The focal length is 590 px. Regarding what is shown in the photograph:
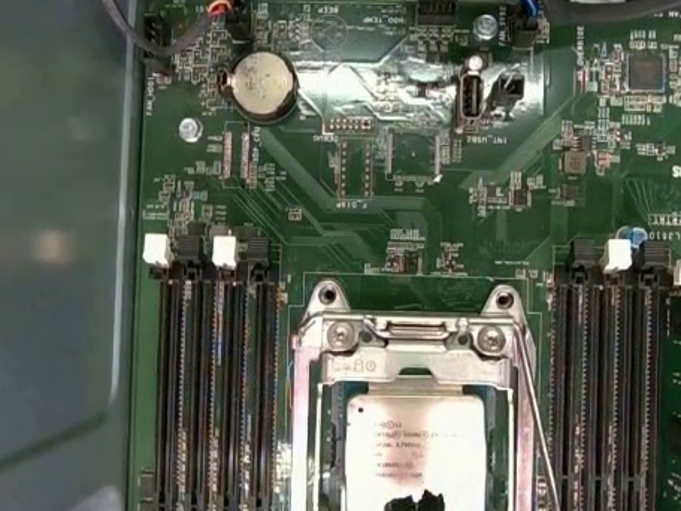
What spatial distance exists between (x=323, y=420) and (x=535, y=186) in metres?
0.100

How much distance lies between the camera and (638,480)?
17.5 centimetres

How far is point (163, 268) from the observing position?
7.06 inches

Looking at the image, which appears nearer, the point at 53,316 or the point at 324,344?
the point at 53,316

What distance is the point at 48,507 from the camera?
0.150 m

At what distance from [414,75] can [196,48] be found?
7.2 cm

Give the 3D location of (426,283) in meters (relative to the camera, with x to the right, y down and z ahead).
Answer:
(0.027, 0.009, 0.187)

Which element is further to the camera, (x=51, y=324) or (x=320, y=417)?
(x=320, y=417)

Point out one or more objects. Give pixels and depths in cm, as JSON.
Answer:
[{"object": "seated cpu", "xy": [415, 443], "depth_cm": 17.6}, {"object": "green motherboard", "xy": [386, 189], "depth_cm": 19.0}, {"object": "locking lever", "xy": [538, 428], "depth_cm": 17.8}, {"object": "cpu cover", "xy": [309, 413], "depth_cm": 18.5}]

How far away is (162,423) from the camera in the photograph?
0.614 ft

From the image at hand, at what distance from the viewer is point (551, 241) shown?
7.28 inches

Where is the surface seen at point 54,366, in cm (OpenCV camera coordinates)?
(-7.3, 2.8, 15.3)

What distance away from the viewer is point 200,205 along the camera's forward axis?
194 mm

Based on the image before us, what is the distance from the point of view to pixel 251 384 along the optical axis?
0.187 m

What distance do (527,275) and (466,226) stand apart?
2.5 centimetres

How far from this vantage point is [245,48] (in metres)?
0.195

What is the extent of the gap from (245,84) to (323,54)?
2.7 cm
